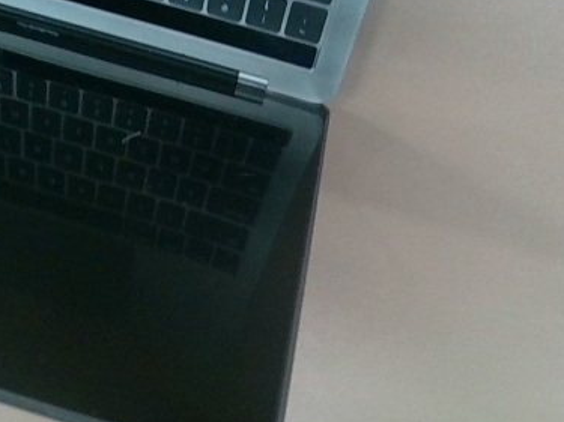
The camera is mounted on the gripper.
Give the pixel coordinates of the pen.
I'd need a view that shows the pen, and this one doesn't.
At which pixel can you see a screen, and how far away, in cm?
54,254, 16.5 cm
